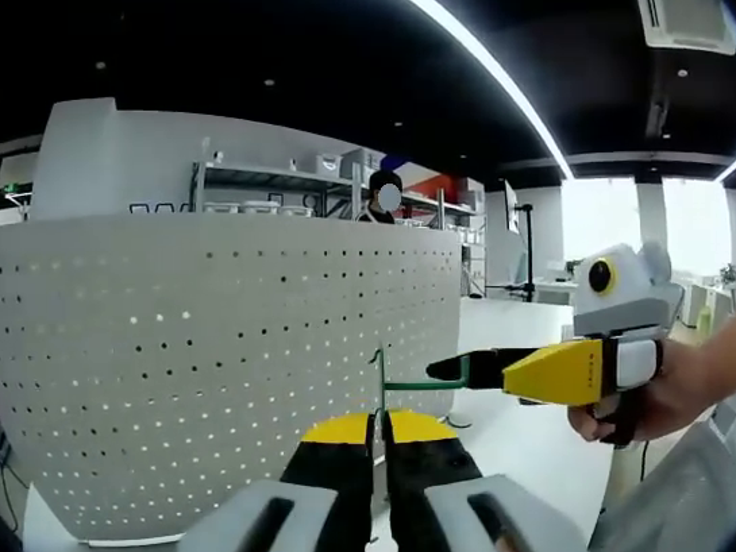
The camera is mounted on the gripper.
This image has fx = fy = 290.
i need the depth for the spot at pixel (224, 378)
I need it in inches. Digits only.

9.5

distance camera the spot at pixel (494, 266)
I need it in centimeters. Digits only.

520.6

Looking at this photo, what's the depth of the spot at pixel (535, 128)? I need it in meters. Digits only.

2.760

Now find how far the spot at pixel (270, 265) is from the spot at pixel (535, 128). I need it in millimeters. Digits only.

3771

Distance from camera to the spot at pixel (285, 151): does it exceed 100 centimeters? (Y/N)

Y.

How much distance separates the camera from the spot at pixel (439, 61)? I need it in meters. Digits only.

2.070

